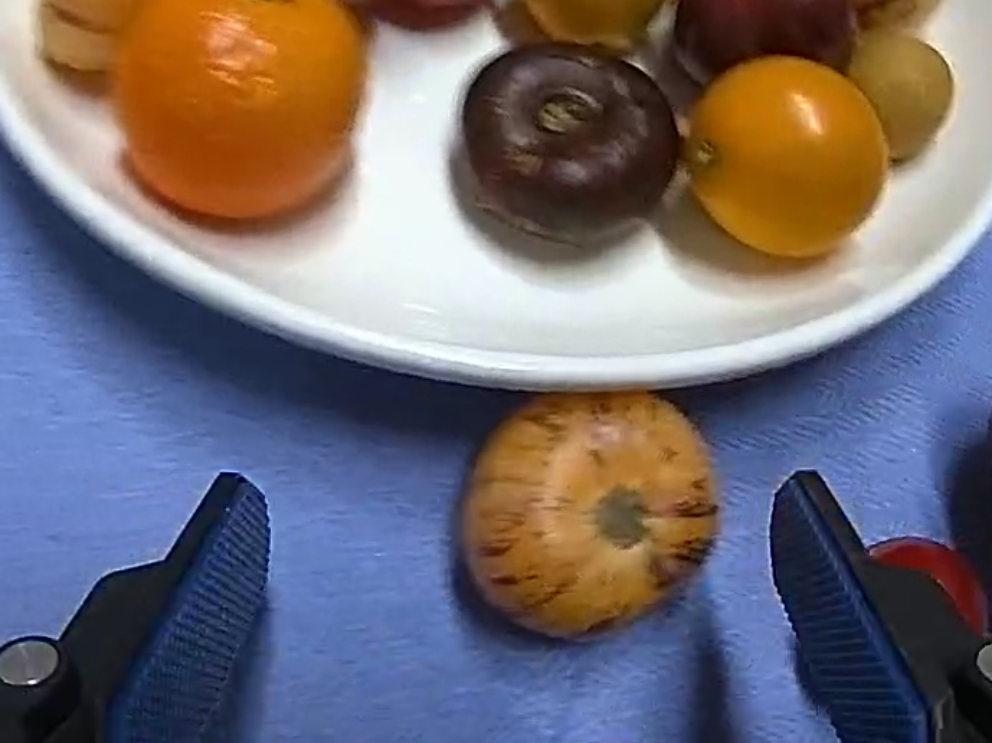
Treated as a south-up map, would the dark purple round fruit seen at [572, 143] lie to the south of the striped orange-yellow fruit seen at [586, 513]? yes
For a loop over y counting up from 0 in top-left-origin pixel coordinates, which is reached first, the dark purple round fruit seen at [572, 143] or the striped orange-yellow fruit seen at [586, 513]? the dark purple round fruit
